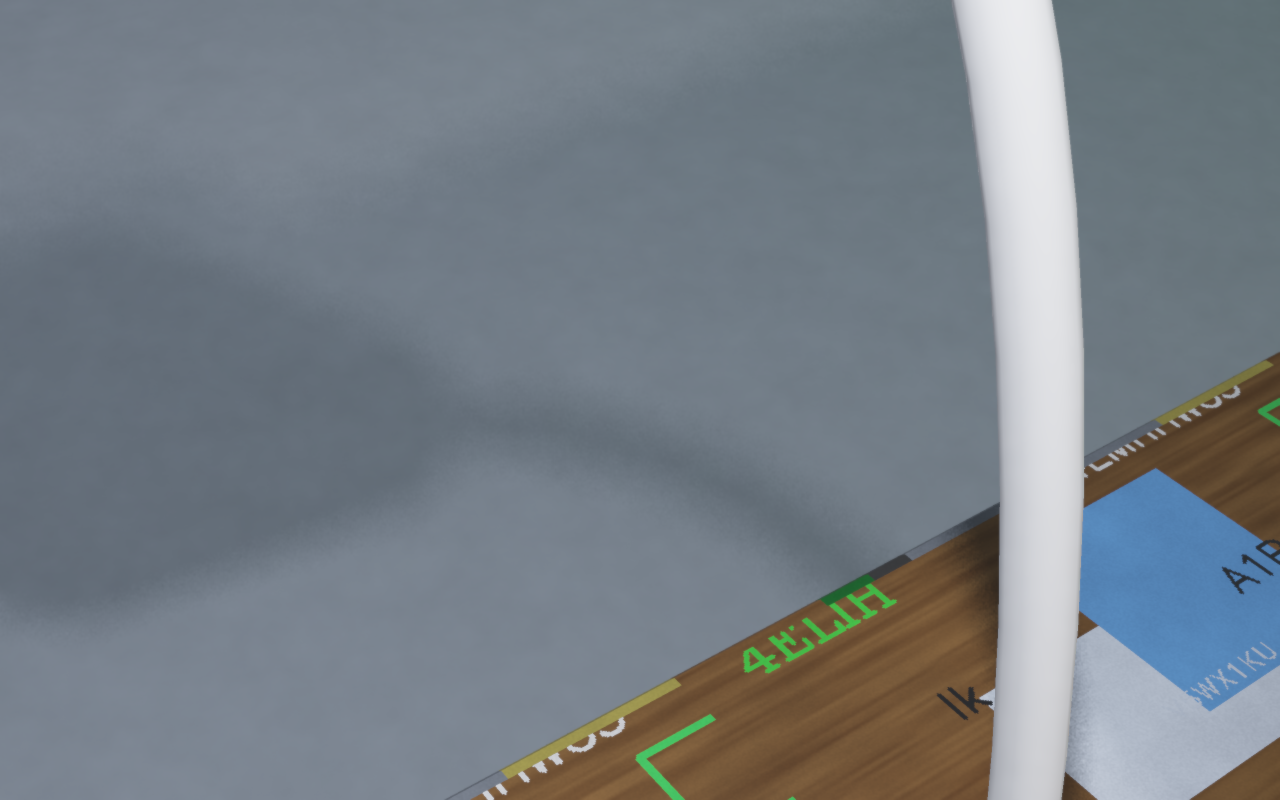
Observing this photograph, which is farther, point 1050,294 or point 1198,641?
point 1198,641

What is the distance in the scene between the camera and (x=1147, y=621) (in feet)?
1.702

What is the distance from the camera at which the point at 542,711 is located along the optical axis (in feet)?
4.255

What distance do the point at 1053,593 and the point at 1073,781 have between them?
0.701ft

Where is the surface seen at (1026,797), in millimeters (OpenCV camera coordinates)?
(65, 67, 303)

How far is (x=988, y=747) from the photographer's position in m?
0.481

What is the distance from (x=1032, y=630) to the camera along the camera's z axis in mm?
281

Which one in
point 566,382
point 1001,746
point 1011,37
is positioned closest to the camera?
point 1011,37

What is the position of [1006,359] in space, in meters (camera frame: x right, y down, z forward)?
(0.052, -0.006, 0.256)

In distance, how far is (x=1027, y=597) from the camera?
0.911 ft

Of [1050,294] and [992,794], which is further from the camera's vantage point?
[992,794]

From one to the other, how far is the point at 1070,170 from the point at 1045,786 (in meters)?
0.113

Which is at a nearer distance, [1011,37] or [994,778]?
[1011,37]

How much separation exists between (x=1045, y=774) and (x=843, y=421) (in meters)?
1.272

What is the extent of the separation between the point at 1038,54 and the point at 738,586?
3.894 ft

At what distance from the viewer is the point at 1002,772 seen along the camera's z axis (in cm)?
30.3

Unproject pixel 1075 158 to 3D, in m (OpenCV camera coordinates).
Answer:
(0.468, -0.260, 1.927)

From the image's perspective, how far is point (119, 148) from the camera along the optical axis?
6.306ft

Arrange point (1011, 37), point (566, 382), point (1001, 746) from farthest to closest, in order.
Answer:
point (566, 382) → point (1001, 746) → point (1011, 37)

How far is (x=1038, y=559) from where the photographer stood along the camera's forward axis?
273mm

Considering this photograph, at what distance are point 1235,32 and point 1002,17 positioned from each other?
82.40 inches

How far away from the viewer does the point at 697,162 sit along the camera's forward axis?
191.2cm

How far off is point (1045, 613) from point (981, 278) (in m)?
1.497
